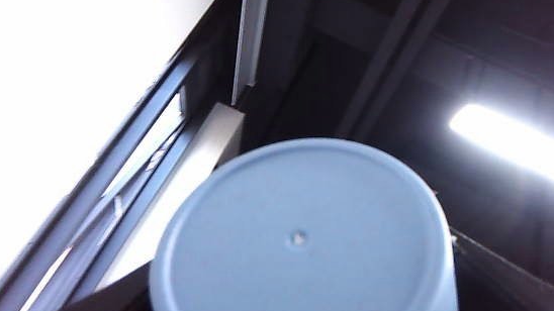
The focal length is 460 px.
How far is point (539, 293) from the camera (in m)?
0.091
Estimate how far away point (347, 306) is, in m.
0.079
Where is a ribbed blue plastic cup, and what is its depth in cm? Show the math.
Location: (301, 270)
Opposite edges: (152, 265), (452, 265)
Apparent span = 452 - 152 = 300 px
Real span ≈ 5.7 cm
Depth = focal length × real span / apparent span = 460 × 5.7 / 300 = 8.7 cm
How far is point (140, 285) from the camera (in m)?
0.095
